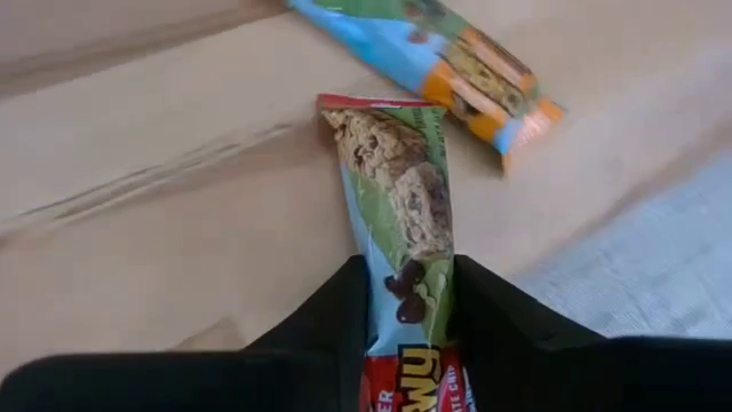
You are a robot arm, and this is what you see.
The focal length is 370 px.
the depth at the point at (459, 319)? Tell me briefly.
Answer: Depth: 9.0 cm.
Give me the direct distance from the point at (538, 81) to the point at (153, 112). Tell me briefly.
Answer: Looks like 13.8 cm.
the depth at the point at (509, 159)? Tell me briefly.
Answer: Around 13.3 cm.
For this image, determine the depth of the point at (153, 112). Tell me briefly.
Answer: Roughly 11.4 cm from the viewpoint.
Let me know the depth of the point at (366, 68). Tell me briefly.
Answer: The point at (366, 68) sits about 13.3 cm away.
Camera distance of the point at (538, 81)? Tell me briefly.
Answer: Estimated at 14.5 cm.
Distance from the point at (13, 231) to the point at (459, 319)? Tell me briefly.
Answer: Estimated: 11.9 cm.
